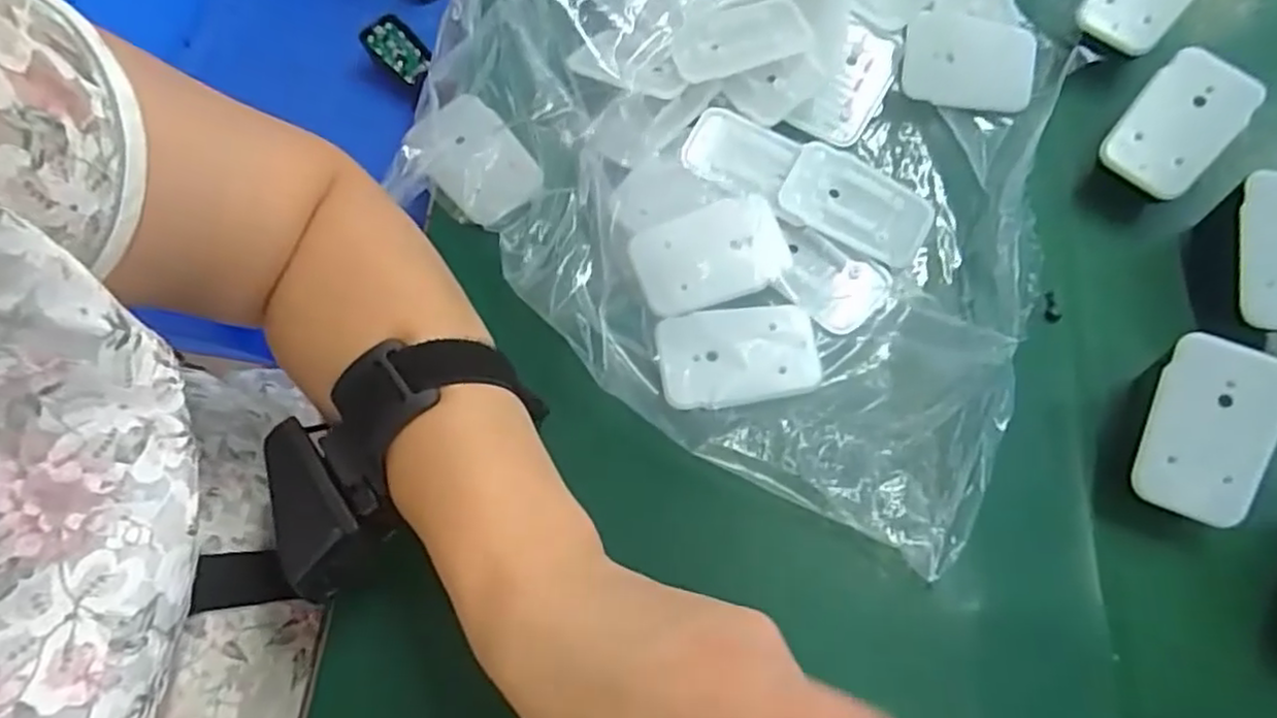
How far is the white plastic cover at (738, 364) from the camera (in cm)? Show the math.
Opposite edges: (659, 369), (815, 343)
True size ≈ 6.9 cm
Size in the image = sqrt((815 - 659)^2 + (369 - 343)^2) = 158 px
Focal length ≈ 720 px
Depth = focal length * true size / size in the image = 720 * 6.9 / 158 = 31.4 cm
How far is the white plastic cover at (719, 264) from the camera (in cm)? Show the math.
Opposite edges: (639, 284), (781, 229)
True size ≈ 6.8 cm
Size in the image = sqrt((781 - 639)^2 + (284 - 229)^2) = 152 px
Depth = focal length * true size / size in the image = 720 * 6.8 / 152 = 32.2 cm
